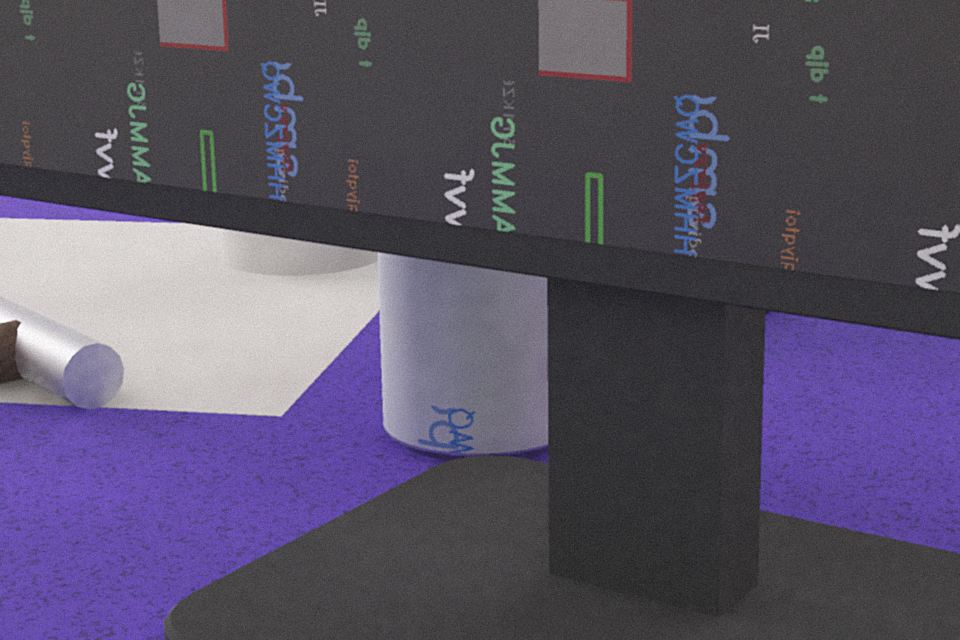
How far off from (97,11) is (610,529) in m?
0.23

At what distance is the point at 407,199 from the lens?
498 millimetres

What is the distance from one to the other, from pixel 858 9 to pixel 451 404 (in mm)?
257

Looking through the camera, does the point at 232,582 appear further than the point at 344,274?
No

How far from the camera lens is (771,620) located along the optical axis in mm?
482

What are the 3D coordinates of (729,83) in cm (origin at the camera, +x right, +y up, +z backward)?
(6.1, 5.8, -43.3)

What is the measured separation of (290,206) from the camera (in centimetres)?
52.4

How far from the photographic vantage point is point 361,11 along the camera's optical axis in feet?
1.61

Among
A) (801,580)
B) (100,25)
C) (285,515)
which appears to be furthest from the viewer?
(285,515)

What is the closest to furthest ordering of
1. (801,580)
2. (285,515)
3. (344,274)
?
1. (801,580)
2. (285,515)
3. (344,274)

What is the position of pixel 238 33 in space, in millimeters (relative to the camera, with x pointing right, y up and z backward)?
(-71, 85, -519)

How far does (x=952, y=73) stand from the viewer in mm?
401

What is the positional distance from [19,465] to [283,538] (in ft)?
0.41

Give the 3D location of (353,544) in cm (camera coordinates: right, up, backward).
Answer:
(-3.9, -6.9, -53.8)

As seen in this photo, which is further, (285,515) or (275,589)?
(285,515)

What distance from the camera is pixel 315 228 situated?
521 millimetres

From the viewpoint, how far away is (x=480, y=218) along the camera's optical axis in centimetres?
48.5

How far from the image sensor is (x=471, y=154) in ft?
1.58

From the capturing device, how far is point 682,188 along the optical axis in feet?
1.47

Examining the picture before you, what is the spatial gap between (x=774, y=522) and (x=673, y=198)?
143 millimetres

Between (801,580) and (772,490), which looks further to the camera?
(772,490)

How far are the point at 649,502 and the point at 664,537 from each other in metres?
0.01

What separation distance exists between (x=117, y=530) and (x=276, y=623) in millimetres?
112
